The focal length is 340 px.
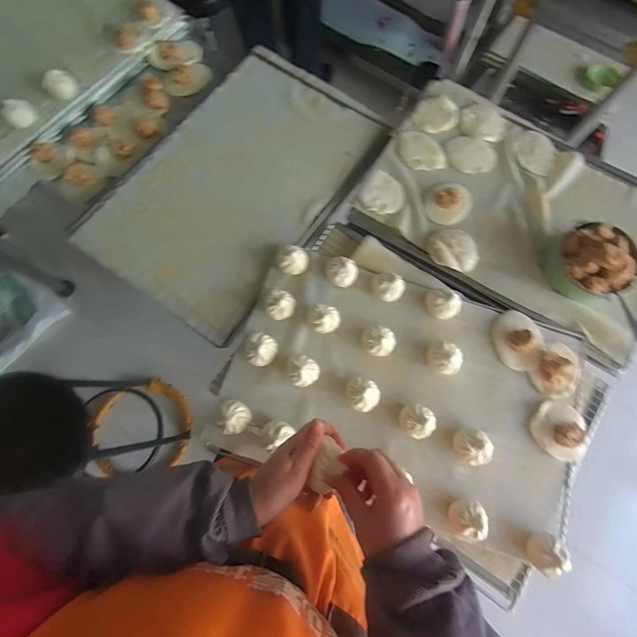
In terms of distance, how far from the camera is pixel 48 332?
1449 millimetres

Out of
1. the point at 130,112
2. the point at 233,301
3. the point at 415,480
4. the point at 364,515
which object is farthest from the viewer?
the point at 130,112

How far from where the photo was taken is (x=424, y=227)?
0.670 m

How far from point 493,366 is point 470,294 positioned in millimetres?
140

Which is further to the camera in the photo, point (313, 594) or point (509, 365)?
point (509, 365)

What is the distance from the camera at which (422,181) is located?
697mm

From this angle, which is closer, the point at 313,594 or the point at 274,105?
the point at 313,594

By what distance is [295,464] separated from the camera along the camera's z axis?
0.346 meters

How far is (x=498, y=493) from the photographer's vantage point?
1.796 ft

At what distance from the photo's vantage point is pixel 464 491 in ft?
1.773

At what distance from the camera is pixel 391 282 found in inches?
23.35

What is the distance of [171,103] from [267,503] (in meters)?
0.866

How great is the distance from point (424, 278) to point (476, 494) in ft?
1.230

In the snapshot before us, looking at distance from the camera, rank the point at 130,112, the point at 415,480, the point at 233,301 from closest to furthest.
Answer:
1. the point at 415,480
2. the point at 233,301
3. the point at 130,112

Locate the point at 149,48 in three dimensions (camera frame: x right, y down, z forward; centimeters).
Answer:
(-39.6, -63.2, 78.9)

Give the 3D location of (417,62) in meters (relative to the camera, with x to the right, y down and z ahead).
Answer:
(0.484, -1.255, 1.650)

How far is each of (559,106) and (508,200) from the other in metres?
1.262

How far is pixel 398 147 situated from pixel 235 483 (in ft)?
2.265

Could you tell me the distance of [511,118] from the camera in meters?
0.743

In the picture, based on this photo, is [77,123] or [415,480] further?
[77,123]

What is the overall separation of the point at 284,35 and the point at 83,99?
109.4 cm

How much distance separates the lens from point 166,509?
305 millimetres

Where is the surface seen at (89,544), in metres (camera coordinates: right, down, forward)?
(-0.195, 0.192, 0.286)
